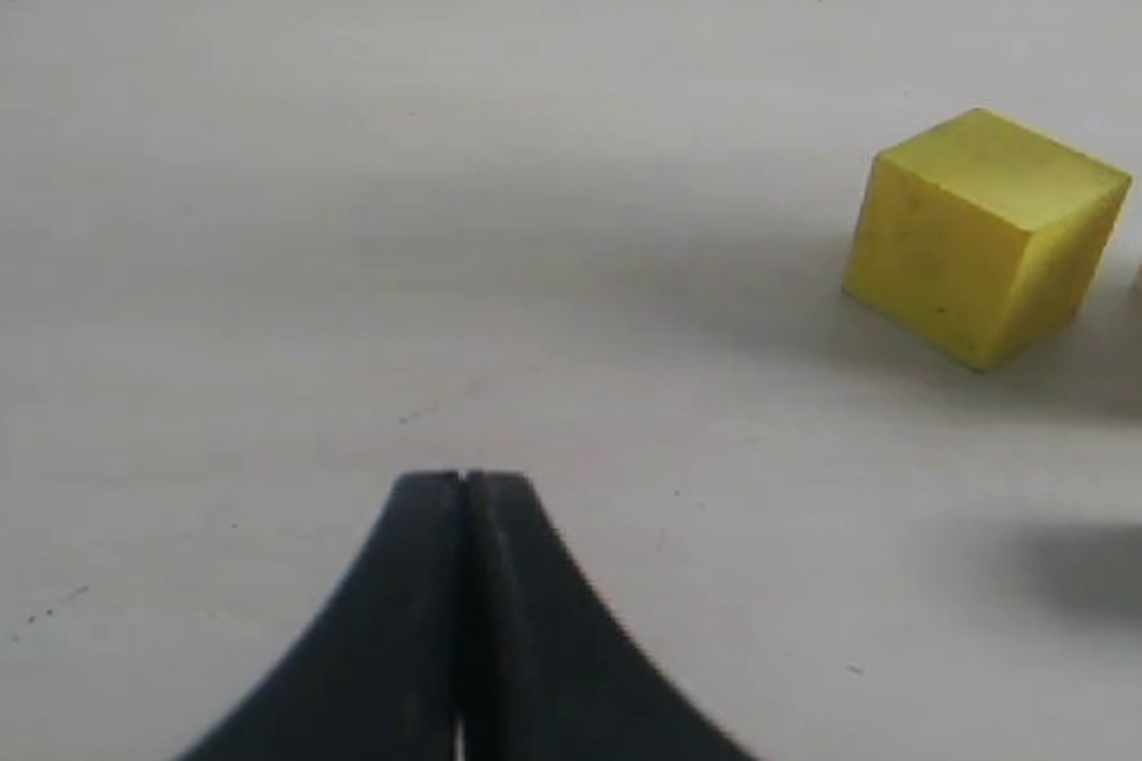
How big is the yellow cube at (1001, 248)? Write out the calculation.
Real size ~ 8.4 cm
Opposite edges: (867, 186), (1086, 288)
Size in pixels = sqrt((1086 - 867)**2 + (288 - 186)**2) = 242 px
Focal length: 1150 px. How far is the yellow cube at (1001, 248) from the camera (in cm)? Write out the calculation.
Distance from the camera = focal length * real size / size in pixels = 1150 * 8.4 / 242 = 39.9 cm
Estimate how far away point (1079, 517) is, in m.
0.347
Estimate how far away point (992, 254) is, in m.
0.377
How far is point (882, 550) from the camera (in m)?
0.337
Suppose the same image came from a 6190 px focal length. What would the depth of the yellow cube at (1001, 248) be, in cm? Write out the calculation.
Distance from the camera = focal length * real size / size in pixels = 6190 * 8.4 / 242 = 214.9 cm
